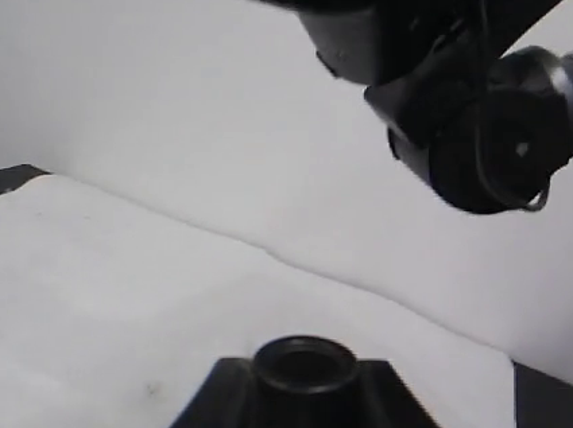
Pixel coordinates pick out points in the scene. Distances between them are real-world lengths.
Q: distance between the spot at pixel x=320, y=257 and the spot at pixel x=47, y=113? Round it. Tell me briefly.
About 0.38 m apart.
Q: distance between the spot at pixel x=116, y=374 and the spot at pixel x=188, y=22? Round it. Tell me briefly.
About 0.40 m apart.
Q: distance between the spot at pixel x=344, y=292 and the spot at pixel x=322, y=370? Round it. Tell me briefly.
About 0.65 m apart.
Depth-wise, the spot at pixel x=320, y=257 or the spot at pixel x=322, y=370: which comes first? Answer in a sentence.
The spot at pixel x=322, y=370 is nearer the lens.
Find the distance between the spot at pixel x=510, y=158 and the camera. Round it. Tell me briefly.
Looks like 0.30 m.
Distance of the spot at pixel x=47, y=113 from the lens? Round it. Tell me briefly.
About 0.82 m from the camera.
